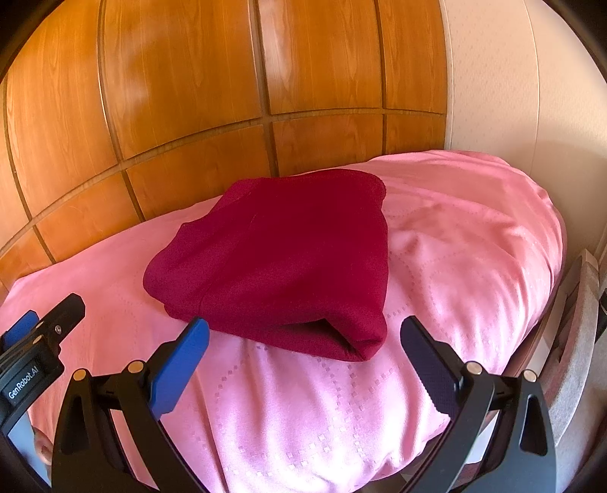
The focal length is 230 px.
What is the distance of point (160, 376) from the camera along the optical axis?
6.1 cm

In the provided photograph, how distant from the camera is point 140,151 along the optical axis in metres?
0.429

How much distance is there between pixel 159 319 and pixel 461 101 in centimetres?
120.4

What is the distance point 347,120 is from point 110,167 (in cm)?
67.0

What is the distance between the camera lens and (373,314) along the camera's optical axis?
0.132 m

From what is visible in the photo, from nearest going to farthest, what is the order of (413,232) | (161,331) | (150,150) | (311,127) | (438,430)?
(438,430)
(161,331)
(413,232)
(150,150)
(311,127)

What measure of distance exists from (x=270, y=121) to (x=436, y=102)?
2.307ft

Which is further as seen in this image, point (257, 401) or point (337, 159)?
point (337, 159)

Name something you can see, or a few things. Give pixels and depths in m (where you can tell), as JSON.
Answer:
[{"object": "dark red garment", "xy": [288, 258]}, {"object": "pale wall", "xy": [512, 94]}, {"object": "pink bedspread", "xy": [474, 265], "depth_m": 0.205}]

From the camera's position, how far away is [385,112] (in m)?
0.637

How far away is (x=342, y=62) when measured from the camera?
19.46 inches

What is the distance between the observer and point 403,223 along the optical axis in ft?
0.890

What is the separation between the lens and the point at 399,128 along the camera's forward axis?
27.17 inches

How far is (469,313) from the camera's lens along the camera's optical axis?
163 millimetres

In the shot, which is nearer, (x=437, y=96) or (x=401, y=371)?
(x=401, y=371)

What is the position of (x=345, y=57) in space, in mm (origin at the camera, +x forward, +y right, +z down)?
(487, 124, -571)

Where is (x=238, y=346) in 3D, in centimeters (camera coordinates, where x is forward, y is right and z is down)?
(16.1, -4.8, 6.8)
